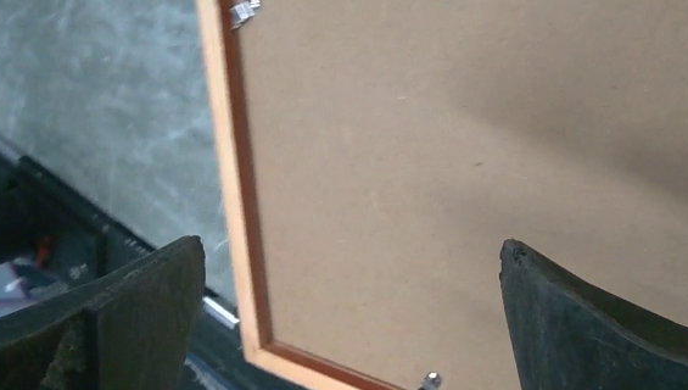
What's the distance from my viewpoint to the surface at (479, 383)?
0.243m or so.
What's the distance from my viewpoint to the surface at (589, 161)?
0.184m or so.
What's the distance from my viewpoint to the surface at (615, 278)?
0.192m or so.
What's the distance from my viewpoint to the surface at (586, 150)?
0.183m or so.
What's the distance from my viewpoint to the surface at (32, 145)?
0.432m or so.
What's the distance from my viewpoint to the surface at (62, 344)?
0.084m or so.
